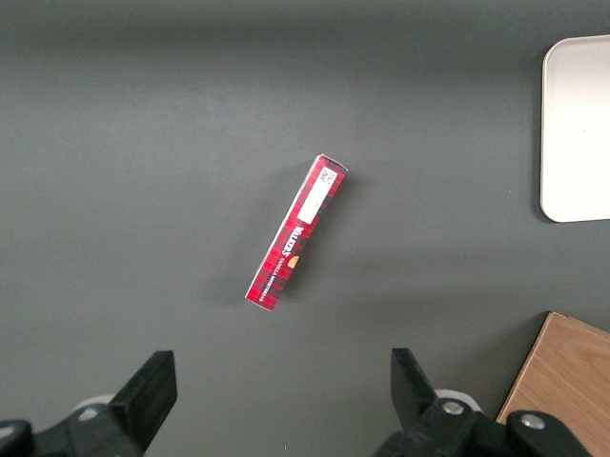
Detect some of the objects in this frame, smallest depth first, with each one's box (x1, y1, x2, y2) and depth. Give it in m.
red plaid box: [245, 155, 347, 310]; 0.465 m
white plastic tray: [540, 35, 610, 222]; 0.539 m

